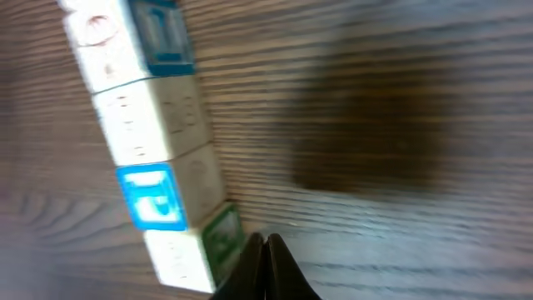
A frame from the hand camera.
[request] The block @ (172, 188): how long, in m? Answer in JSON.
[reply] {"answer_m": 0.043}
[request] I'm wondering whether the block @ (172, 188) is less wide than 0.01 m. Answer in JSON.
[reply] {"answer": false}
